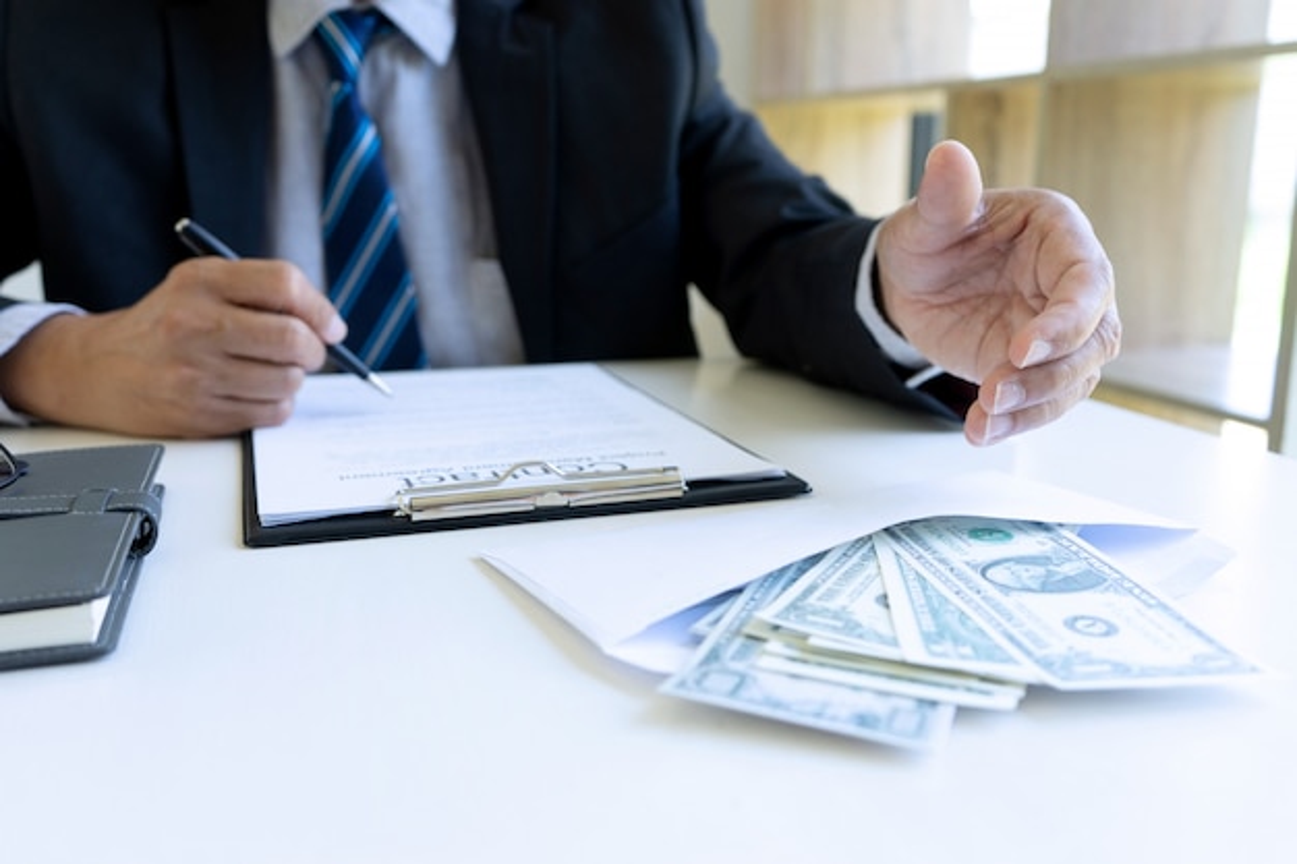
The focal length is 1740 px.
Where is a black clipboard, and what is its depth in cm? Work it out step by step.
Pixel: (508, 506)
Opposite edges: (243, 519), (798, 477)
Size in pixels = √((798 − 243)² + (519 − 477)²) = 557 px
Physical size ≈ 20.4 cm
Distance = focal length × physical size / size in pixels = 1740 × 20.4 / 557 = 63.7 cm
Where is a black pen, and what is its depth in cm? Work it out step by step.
Pixel: (224, 251)
Opposite edges: (177, 222), (390, 394)
Size in pixels = √((390 − 177)² + (394 − 222)²) = 274 px
Physical size ≈ 12.6 cm
Distance = focal length × physical size / size in pixels = 1740 × 12.6 / 274 = 80.0 cm
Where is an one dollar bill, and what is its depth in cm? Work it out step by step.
Pixel: (1061, 606)
Opposite edges: (887, 531), (1252, 672)
Size in pixels = √((1252 − 887)² + (672 − 531)²) = 391 px
Physical size ≈ 11.8 cm
Distance = focal length × physical size / size in pixels = 1740 × 11.8 / 391 = 52.5 cm
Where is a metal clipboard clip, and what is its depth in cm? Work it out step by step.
Pixel: (539, 492)
Opposite edges: (396, 504), (682, 479)
Size in pixels = √((682 − 396)² + (504 − 479)²) = 287 px
Physical size ≈ 10.5 cm
Distance = focal length × physical size / size in pixels = 1740 × 10.5 / 287 = 63.7 cm
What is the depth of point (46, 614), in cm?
51.1
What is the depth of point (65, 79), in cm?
92.3
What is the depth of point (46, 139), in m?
0.926
